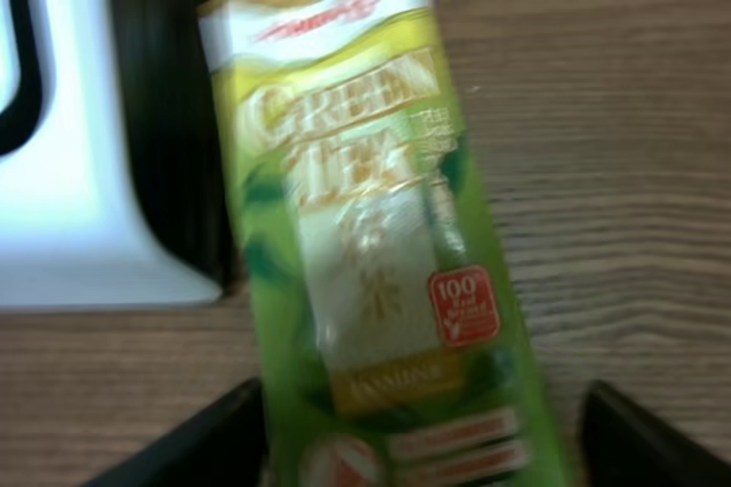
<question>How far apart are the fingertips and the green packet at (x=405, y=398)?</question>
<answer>12 millimeters, roughly.</answer>
